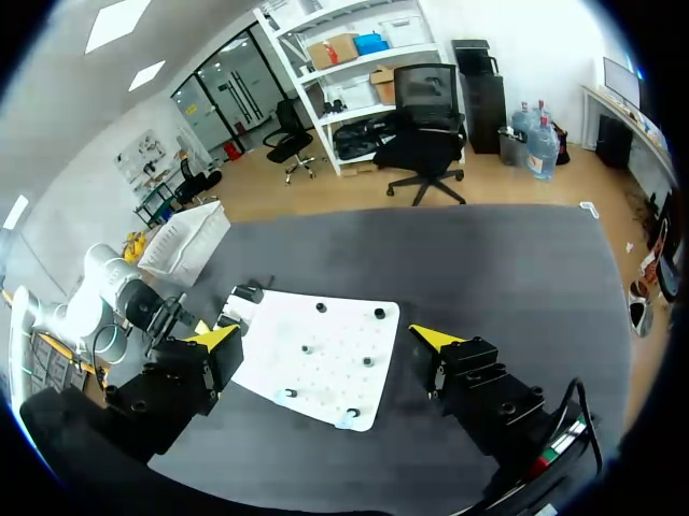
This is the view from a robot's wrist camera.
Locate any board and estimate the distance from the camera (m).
<323, 360>, 0.254 metres
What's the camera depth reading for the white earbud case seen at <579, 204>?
I can't find the white earbud case in this picture.
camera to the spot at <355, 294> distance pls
0.307 metres.
